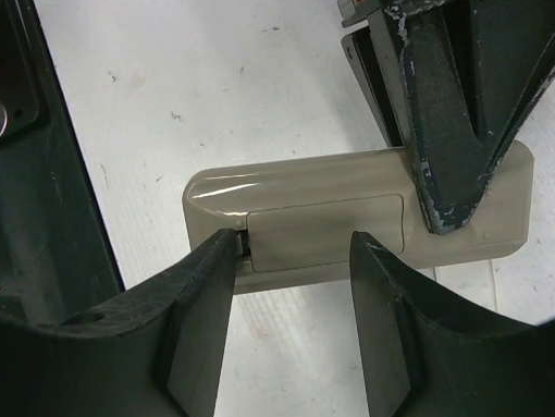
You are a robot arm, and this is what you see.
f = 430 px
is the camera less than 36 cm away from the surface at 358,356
Yes

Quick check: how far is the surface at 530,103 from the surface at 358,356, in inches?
About 5.9 in

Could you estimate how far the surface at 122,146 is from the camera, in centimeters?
About 26.7 cm

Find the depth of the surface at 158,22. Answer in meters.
About 0.269 m

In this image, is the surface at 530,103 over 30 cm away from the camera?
No

